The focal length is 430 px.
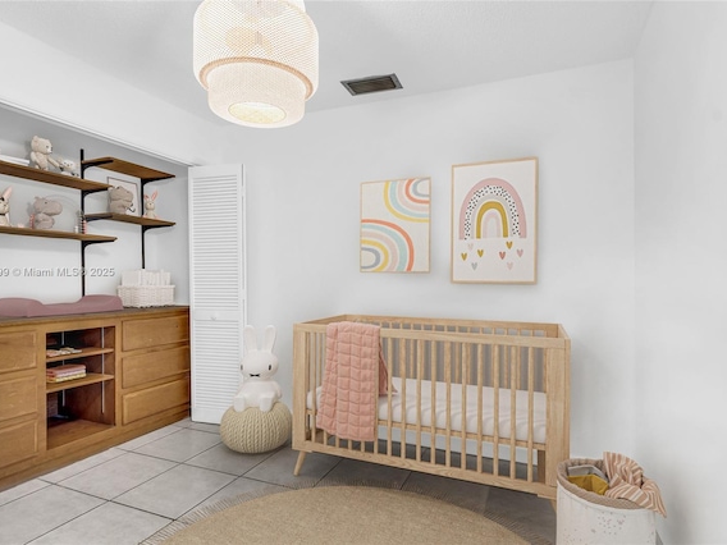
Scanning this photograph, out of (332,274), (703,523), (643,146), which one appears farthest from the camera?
(332,274)

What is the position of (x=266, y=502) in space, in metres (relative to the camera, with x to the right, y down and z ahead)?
(-0.48, 1.14, 2.13)

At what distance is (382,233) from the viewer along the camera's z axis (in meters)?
2.99

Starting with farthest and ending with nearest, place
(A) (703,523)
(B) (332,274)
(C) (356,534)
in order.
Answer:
(B) (332,274)
(C) (356,534)
(A) (703,523)

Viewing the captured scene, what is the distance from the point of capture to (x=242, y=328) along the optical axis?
10.8ft

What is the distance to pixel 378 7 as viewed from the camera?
199 cm

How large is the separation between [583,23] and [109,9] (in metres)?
2.30

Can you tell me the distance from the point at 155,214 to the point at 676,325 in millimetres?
3859

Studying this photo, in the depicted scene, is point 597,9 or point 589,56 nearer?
point 597,9

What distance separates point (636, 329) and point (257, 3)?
94.9 inches

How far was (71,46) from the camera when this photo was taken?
2.39 meters

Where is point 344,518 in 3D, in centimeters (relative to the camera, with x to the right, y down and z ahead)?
(-9, 114, 199)

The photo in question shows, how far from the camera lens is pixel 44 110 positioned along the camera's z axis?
7.70 feet

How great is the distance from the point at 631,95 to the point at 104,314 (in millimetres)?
3570

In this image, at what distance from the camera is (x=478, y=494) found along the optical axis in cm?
226

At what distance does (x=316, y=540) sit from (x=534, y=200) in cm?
215

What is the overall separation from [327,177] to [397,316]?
1.16 metres

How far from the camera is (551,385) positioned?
1.91 meters

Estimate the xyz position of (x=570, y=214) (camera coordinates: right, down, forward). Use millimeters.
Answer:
(1229, -346, 2558)

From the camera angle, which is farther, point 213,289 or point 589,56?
point 213,289

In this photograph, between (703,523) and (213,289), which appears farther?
(213,289)

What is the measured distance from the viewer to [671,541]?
165 centimetres

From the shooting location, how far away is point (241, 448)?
269cm
